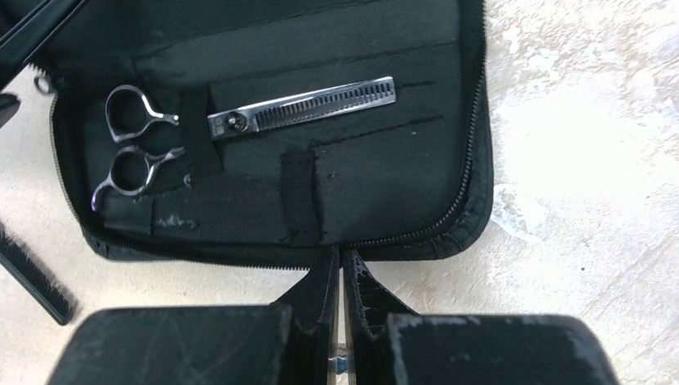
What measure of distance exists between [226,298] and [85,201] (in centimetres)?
9.4

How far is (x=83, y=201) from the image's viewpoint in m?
0.20

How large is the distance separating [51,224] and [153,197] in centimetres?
8.6

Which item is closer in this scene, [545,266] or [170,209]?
[545,266]

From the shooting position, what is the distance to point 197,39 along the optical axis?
0.552ft

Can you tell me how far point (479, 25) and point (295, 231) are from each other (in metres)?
0.12

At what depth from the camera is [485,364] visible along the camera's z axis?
0.098 feet

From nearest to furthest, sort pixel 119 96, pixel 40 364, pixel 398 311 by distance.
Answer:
pixel 398 311, pixel 119 96, pixel 40 364

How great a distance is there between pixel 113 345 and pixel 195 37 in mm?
169

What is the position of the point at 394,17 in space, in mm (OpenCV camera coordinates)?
(23, -72, 147)

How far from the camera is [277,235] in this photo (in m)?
0.17

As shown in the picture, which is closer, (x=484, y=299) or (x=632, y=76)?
(x=632, y=76)

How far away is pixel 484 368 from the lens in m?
0.03

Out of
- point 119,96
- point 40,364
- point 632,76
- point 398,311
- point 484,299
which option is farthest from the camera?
point 40,364

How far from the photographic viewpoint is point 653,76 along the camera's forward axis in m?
0.13

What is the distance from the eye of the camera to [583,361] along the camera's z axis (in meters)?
0.03

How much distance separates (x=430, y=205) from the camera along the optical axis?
0.15m

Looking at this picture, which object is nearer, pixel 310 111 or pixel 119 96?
pixel 310 111

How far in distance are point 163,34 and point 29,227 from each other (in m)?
0.15

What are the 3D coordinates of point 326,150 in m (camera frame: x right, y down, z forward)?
(-0.006, -0.019, 0.162)

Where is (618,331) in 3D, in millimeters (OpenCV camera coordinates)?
(118, 58, 146)

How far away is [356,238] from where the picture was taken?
16.5cm

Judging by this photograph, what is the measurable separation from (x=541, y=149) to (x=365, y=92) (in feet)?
0.25
